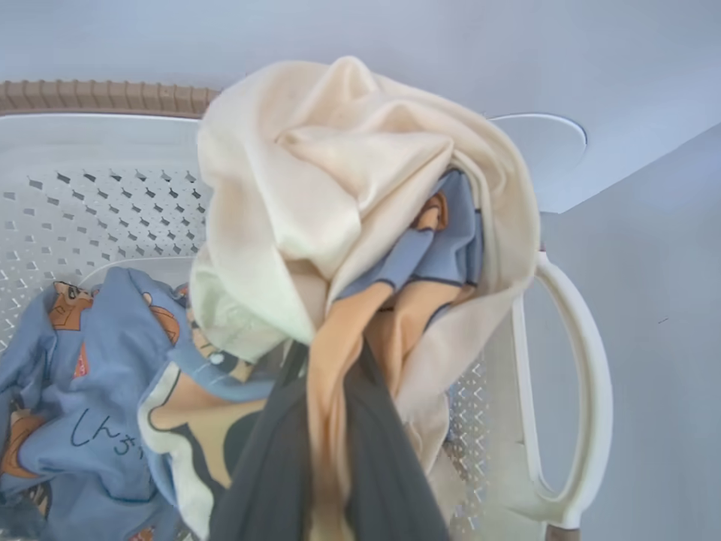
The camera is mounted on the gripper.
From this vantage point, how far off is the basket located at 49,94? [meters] about 0.147 m
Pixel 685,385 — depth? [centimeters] about 34.6 cm
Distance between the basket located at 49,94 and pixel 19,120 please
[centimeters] about 1.7 cm
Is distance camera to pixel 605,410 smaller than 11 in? yes
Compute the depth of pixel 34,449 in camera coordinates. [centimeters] about 17.2 cm
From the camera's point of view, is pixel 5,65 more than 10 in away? no
